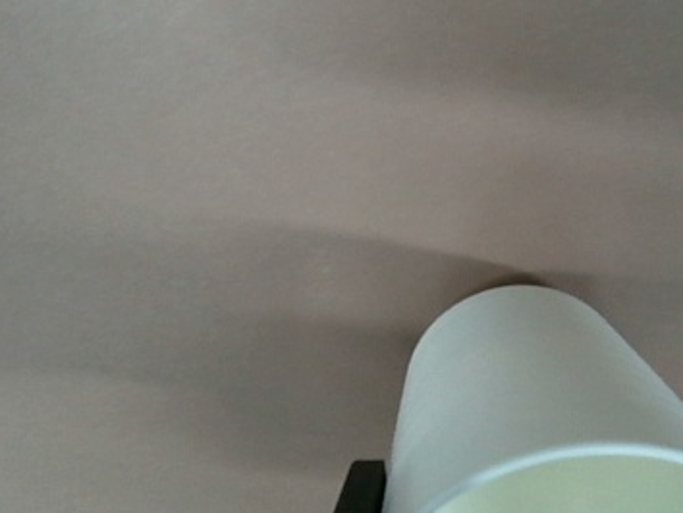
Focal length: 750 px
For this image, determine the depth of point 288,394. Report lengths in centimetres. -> It's about 22 centimetres away.
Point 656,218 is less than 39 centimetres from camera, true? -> Yes.
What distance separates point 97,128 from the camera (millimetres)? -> It's about 193 millimetres away.
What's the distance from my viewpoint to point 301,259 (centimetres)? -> I'd say 20 centimetres.
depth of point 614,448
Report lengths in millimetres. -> 107 millimetres.
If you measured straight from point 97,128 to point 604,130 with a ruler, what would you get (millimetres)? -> The distance is about 125 millimetres.
